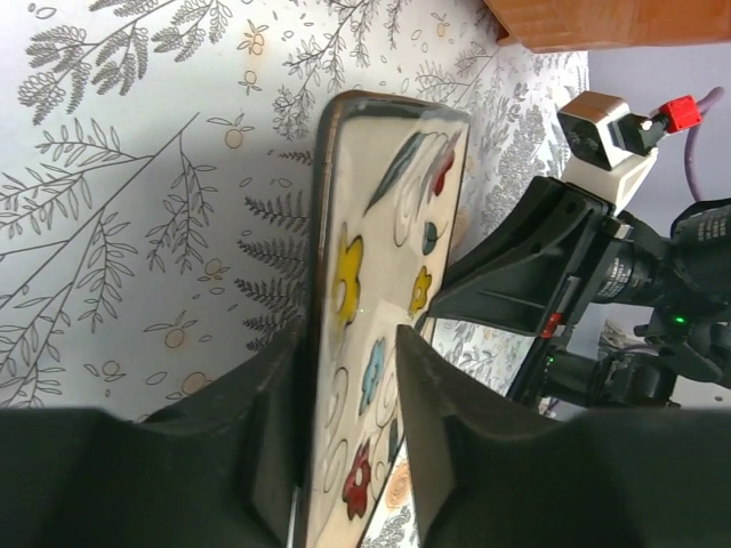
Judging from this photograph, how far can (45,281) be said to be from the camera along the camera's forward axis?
0.486ft

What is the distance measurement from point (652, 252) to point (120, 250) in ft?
1.064

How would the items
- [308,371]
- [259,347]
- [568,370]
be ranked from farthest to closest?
[568,370]
[259,347]
[308,371]

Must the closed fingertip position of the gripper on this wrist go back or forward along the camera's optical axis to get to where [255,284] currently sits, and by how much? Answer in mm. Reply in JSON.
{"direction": "forward", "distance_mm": 64}

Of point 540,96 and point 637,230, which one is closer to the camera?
point 637,230

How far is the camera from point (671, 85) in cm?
52.2

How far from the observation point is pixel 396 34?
0.258 m

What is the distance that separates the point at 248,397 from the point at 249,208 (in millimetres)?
134

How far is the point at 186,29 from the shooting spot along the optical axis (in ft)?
0.552

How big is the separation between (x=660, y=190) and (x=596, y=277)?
44.5 cm

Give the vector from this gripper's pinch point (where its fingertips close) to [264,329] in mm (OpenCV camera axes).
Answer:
(-44, 7, 73)

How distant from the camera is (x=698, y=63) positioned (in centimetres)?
49.5

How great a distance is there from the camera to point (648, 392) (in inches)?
18.59

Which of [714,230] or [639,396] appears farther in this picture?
[639,396]

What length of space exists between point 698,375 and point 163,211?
38.9 centimetres

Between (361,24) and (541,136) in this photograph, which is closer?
(361,24)

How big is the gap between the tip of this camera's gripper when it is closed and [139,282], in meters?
0.087

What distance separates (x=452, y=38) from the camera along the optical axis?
300 millimetres

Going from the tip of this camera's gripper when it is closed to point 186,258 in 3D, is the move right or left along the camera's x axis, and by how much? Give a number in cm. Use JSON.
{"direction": "left", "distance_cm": 6.9}

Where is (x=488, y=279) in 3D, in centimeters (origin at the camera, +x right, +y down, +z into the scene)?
(8.7, 0.1, 29.7)

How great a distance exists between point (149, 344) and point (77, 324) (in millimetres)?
28

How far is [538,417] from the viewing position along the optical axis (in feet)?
0.239

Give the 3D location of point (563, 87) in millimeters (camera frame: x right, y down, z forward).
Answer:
(219, -202, 470)

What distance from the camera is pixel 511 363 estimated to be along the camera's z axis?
495 millimetres

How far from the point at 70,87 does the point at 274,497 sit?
0.141 meters

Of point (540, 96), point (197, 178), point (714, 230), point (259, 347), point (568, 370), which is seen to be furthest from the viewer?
point (568, 370)

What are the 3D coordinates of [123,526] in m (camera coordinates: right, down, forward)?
(-0.021, 0.023, 0.040)
